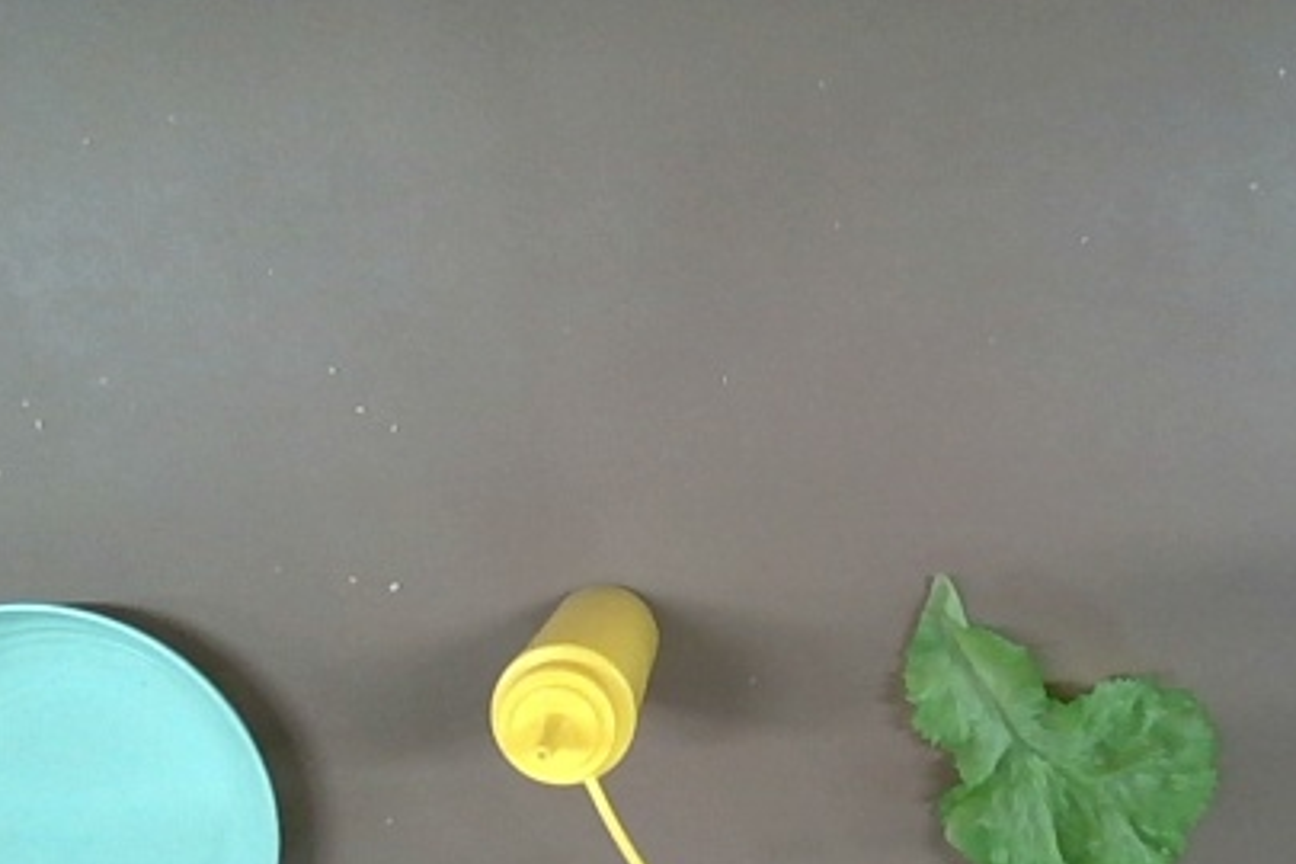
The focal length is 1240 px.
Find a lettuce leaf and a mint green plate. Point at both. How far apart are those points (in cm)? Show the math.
Lettuce leaf: pixel (1073, 808), depth ≈ 54.9 cm
Mint green plate: pixel (49, 824), depth ≈ 55.1 cm
Gap across the image ≈ 45.7 cm
Depth gap = 55.1 - 54.9 = 0.2 cm
Straight-line distance = √(gap across the image² + depth gap²) = √(45.7² + 0.2²) = 45.7 cm
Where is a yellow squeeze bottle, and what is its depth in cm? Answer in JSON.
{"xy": [568, 696], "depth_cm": 39.7}
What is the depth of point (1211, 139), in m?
0.508
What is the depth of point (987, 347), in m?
0.522
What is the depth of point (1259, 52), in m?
0.502
